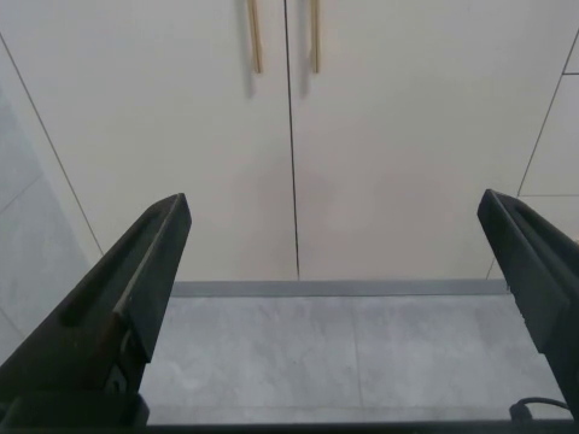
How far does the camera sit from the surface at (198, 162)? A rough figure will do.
~69 centimetres
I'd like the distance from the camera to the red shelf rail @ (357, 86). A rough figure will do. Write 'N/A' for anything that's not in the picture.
N/A
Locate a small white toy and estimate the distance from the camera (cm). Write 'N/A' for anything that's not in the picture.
N/A
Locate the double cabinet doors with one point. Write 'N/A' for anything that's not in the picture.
(284, 121)
